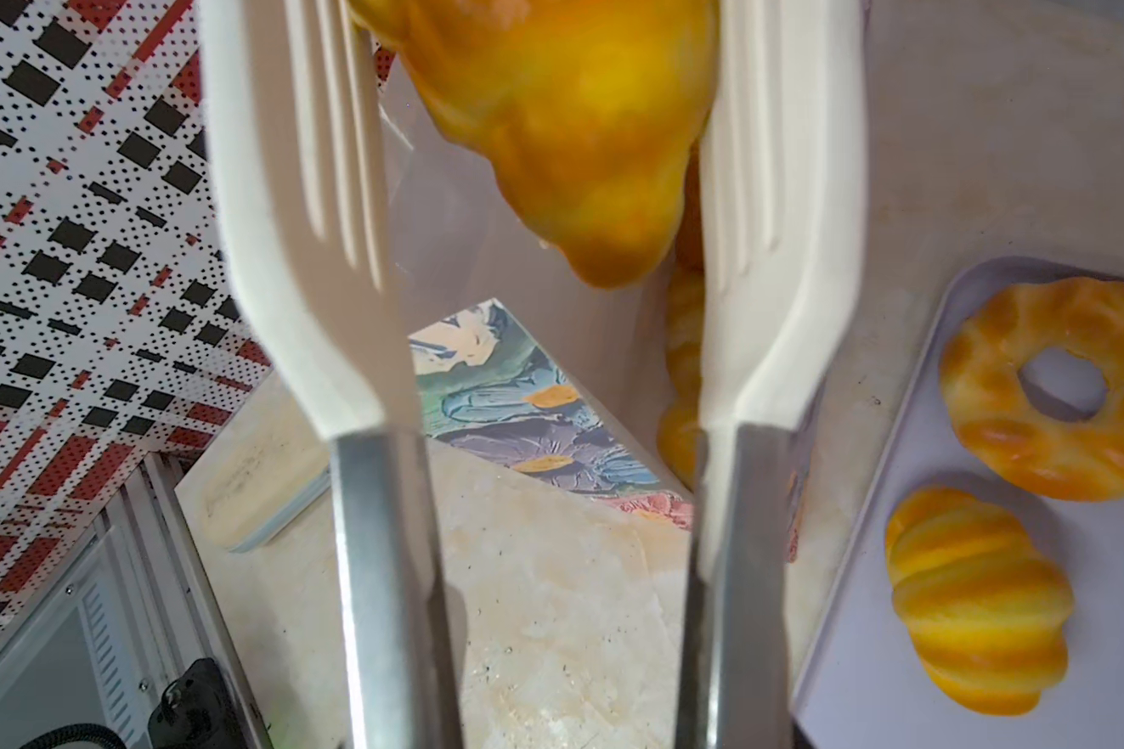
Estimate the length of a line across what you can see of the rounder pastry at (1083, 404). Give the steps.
Real span ~ 10.0 cm
Edges: (1068, 279), (1096, 500)
Span in the image = sqrt((1096 - 1068)**2 + (500 - 279)**2) = 223 px
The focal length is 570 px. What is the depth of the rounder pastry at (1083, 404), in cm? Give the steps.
Depth = focal length * real span / span in the image = 570 * 10.0 / 223 = 25.6 cm
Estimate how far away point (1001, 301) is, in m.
0.294
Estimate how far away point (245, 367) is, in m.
0.597
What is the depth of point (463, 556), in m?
0.403
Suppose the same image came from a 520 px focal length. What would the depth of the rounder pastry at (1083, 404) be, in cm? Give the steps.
Depth = focal length * real span / span in the image = 520 * 10.0 / 223 = 23.3 cm
